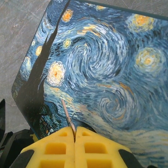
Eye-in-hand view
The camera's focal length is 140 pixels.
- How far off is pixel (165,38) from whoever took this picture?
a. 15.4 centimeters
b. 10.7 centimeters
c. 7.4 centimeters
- c
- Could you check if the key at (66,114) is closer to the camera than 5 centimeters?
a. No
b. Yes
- a
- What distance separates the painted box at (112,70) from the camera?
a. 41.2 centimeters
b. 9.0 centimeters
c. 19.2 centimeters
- b
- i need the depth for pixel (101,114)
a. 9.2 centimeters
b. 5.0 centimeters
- a
